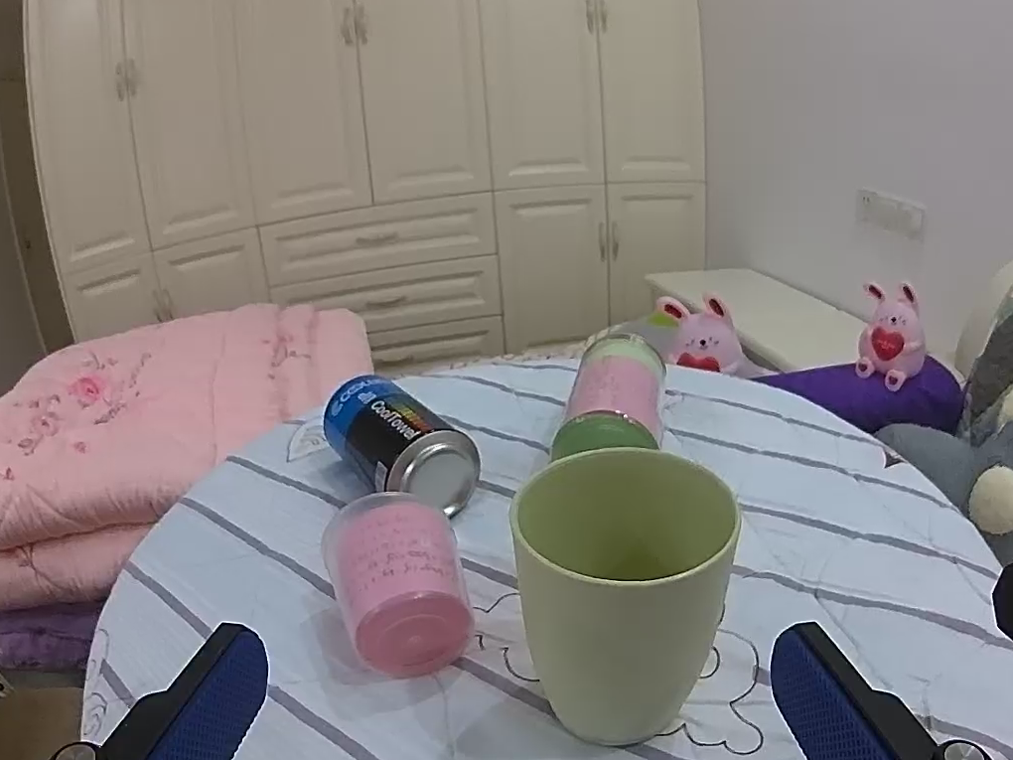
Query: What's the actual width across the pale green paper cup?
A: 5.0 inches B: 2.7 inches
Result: B
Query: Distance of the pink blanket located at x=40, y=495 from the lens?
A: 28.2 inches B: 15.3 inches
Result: A
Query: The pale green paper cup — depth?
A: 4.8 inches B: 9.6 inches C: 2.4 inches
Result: B
